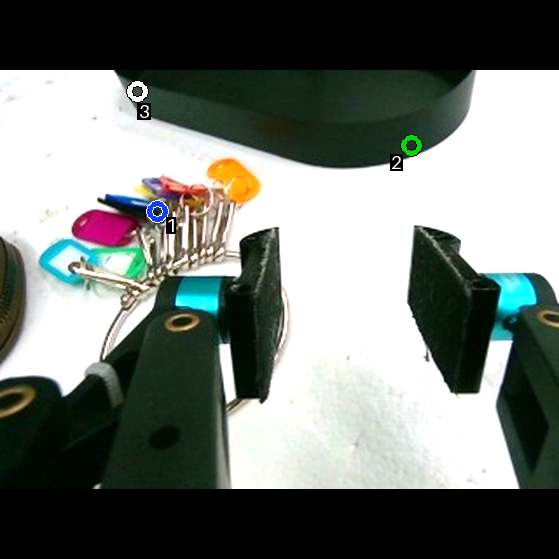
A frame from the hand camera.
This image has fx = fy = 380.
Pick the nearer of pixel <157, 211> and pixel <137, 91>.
Pixel <157, 211>.
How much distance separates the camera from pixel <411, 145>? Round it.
Approximately 8 inches.
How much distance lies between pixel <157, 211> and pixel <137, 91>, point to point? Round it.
Approximately 6 inches.
